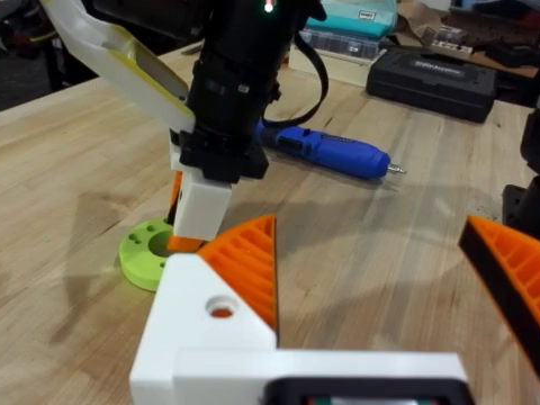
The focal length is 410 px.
farther item, the point at (361, 126) vs the point at (509, 116): the point at (509, 116)
estimated depth of the point at (228, 260): 135 mm
range to the point at (26, 132): 566 mm
closer one (the point at (2, 72), the point at (104, 42)): the point at (104, 42)
